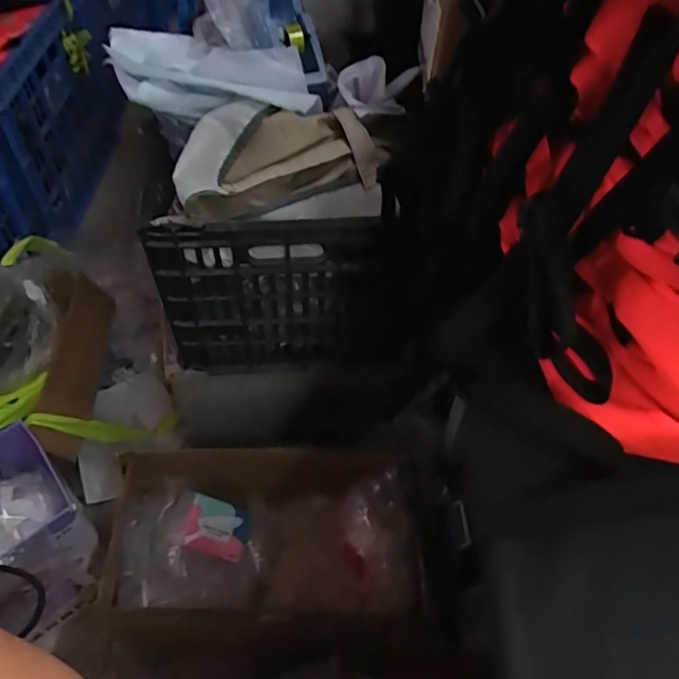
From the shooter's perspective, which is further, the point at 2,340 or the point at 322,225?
the point at 2,340

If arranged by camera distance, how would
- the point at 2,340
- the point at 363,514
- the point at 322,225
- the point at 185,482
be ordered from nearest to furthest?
the point at 322,225
the point at 363,514
the point at 185,482
the point at 2,340

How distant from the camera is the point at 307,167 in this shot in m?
0.673

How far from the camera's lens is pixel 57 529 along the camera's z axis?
79.5 centimetres

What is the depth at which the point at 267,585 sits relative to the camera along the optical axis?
0.935 metres

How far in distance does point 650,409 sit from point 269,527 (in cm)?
71.5

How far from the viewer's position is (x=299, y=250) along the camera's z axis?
65.8cm

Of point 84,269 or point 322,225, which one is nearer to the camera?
point 322,225

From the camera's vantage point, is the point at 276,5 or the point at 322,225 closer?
the point at 322,225

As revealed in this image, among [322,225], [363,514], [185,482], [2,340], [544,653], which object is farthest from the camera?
[2,340]

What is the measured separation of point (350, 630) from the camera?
0.799 m

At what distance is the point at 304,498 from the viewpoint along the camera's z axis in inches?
38.52

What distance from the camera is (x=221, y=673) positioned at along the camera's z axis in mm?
916

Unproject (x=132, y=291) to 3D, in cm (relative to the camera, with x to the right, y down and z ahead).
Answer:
(-48.4, -11.3, 133.6)

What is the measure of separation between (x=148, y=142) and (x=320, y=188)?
8.80 inches

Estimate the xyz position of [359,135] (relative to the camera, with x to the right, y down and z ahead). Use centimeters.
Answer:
(2.4, -25.2, 70.6)

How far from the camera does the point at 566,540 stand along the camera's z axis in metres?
0.371

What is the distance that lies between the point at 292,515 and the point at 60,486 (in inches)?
14.55

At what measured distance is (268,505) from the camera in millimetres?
969

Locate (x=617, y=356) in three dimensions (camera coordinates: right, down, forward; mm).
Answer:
(195, 12, 401)

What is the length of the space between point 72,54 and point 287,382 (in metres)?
1.125

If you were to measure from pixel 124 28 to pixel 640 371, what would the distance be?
0.760 m

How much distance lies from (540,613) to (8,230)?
49.72 inches
